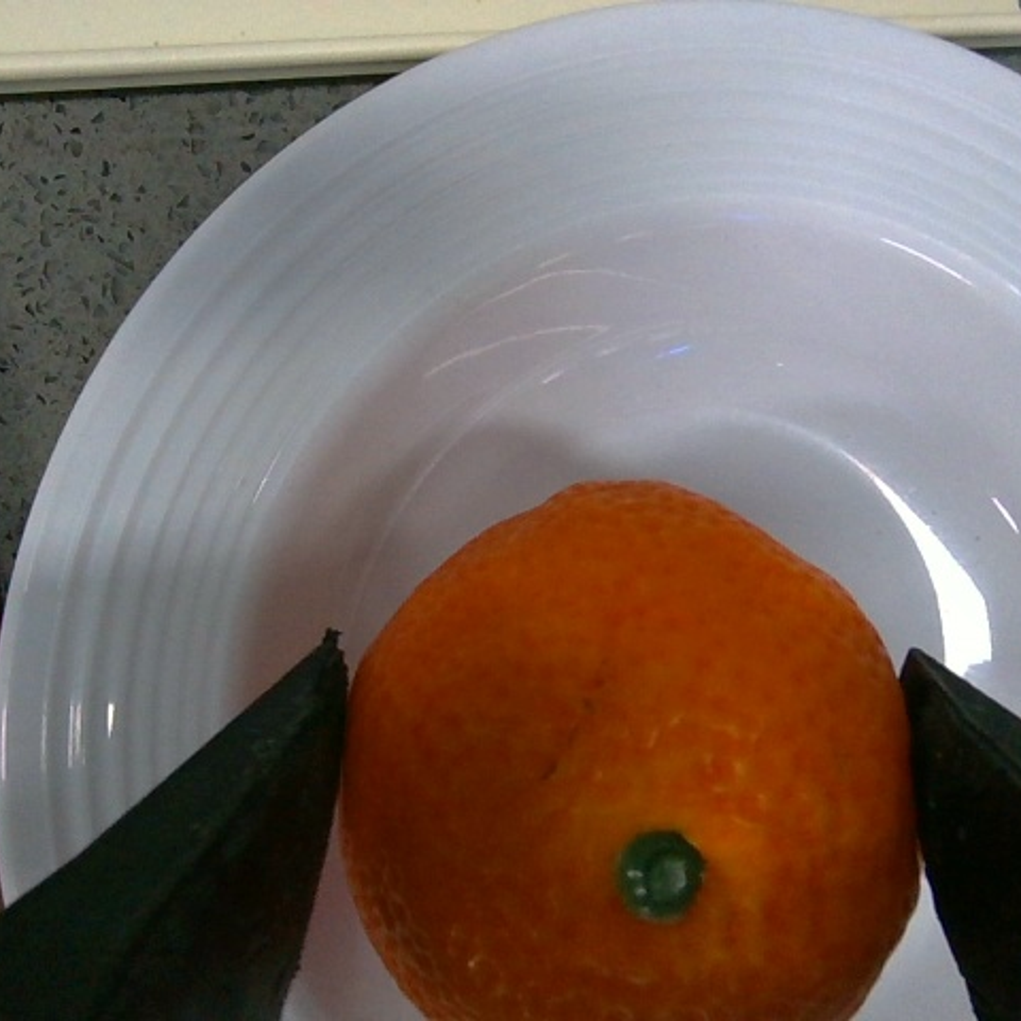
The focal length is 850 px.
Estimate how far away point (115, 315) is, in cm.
14.3
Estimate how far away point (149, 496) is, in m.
0.114
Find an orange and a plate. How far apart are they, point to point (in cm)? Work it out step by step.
Orange: pixel (630, 756), depth ≈ 7.8 cm
Plate: pixel (703, 320), depth ≈ 14.1 cm
Offset in the image plane ≈ 5.8 cm
Depth offset = 14.1 - 7.8 = 6.3 cm
Distance = √(offset in the image plane² + depth offset²) = √(5.8² + 6.3²) = 8.6 cm
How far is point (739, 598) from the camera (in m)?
0.087
